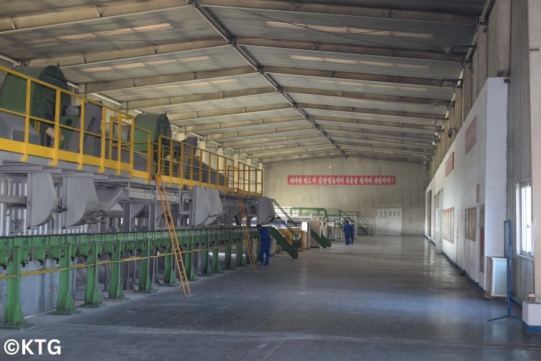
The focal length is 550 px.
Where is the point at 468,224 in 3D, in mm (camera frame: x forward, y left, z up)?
(17500, -6248, -1375)

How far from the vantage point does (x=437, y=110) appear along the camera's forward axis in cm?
2948

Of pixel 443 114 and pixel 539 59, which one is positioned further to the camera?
pixel 443 114

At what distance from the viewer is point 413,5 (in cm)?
1634

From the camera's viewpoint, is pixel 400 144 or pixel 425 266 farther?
pixel 400 144

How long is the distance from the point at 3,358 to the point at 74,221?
325 cm

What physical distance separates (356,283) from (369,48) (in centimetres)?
908

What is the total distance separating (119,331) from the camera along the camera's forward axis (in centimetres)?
931

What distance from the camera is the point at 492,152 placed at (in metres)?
13.4

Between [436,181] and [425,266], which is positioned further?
[436,181]

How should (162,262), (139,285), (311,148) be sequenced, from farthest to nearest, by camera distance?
1. (311,148)
2. (162,262)
3. (139,285)

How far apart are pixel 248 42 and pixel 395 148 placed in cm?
2699

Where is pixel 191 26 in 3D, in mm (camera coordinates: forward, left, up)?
(20219, 2881, 5597)

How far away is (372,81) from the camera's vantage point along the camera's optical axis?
24.5 m

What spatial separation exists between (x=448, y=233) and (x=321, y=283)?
1111 centimetres

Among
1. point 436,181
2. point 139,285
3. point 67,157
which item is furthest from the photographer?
point 436,181

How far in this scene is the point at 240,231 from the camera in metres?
20.5

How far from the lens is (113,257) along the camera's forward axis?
12.5m

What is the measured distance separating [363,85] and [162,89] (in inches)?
394

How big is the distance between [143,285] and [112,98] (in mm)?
16869

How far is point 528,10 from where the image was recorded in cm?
1043

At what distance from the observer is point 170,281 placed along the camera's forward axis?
15156mm

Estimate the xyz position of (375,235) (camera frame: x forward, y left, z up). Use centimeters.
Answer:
(5303, -1003, -526)
